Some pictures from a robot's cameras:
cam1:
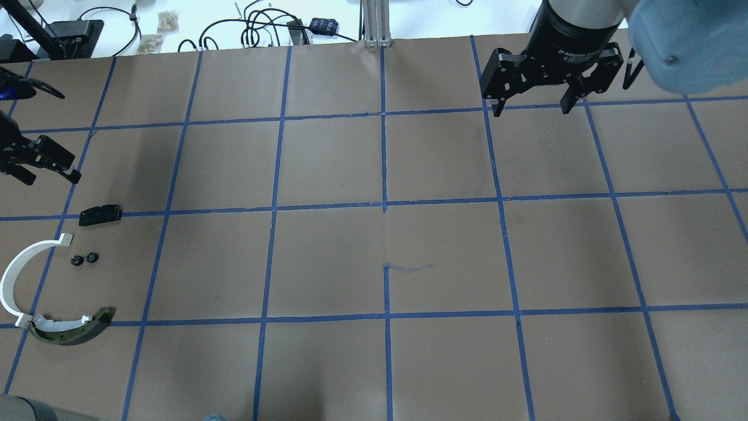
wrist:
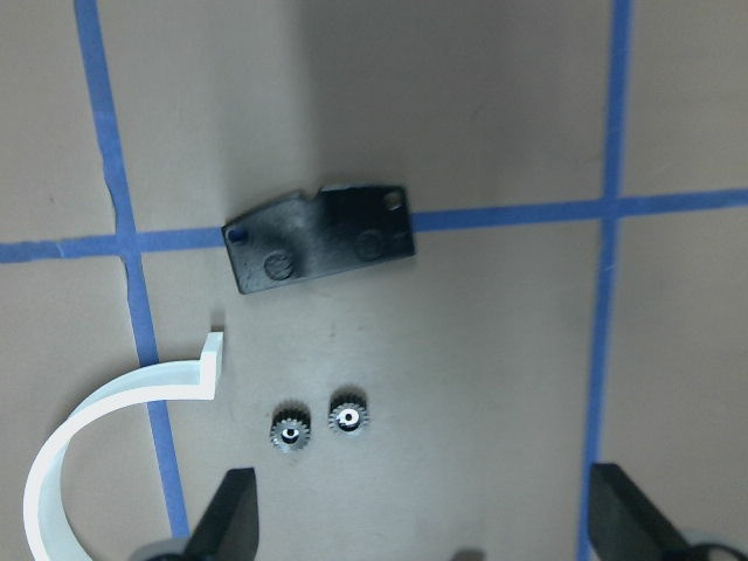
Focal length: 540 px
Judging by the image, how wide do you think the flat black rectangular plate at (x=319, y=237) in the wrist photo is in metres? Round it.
0.04 m or so.
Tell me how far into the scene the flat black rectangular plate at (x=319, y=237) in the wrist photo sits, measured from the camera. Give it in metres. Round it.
I'd estimate 0.26 m.
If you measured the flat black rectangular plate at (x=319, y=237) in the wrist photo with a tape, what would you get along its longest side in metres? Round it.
0.09 m or so.
